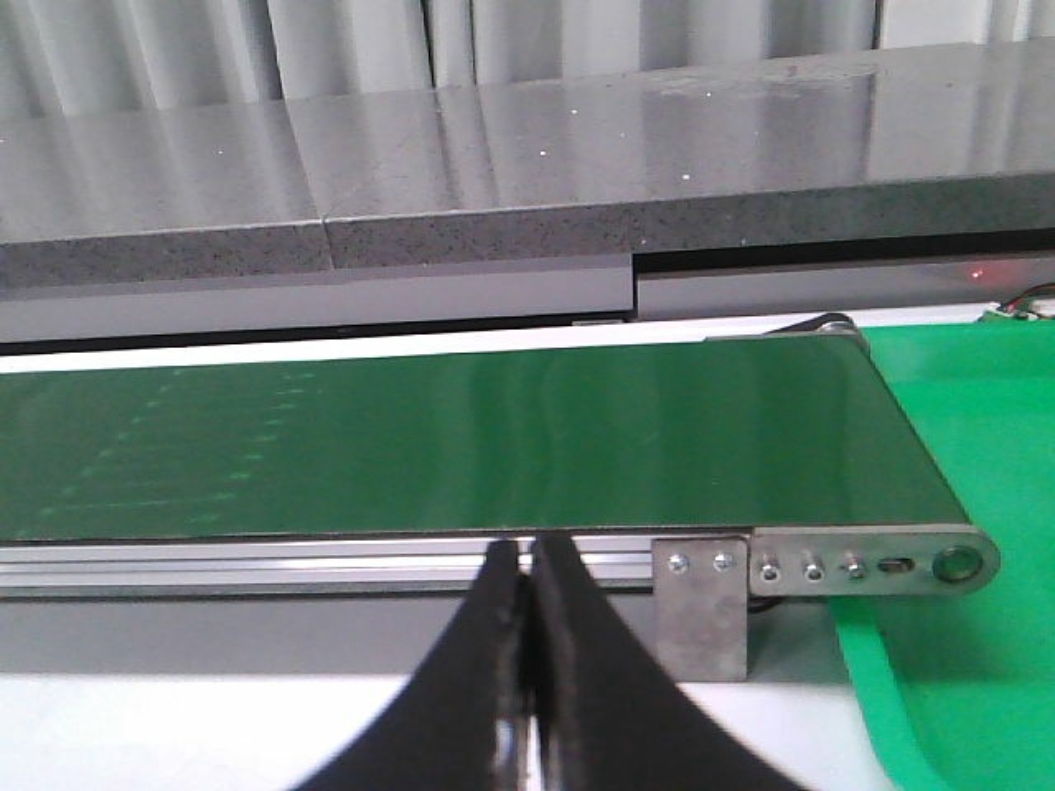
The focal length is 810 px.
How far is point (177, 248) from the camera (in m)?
0.60
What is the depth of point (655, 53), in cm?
113.2
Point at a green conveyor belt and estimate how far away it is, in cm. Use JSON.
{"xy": [462, 445], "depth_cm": 35.4}
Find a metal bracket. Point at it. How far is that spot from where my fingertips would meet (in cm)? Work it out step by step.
Where the fingertips would meet: pixel (542, 599), depth ≈ 11.7 cm
Metal bracket: pixel (701, 602), depth ≈ 29.9 cm
Ahead = object depth − fingertip depth = 29.9 − 11.7 = 18.2 cm
Right of the fingertips ≈ 6.3 cm
Down from the fingertips ≈ 5.1 cm
Total distance = √(ahead² + right² + down²) = √(18.2² + 6.3² + 5.1²) = 19.9 cm
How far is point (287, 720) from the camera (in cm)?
32.1
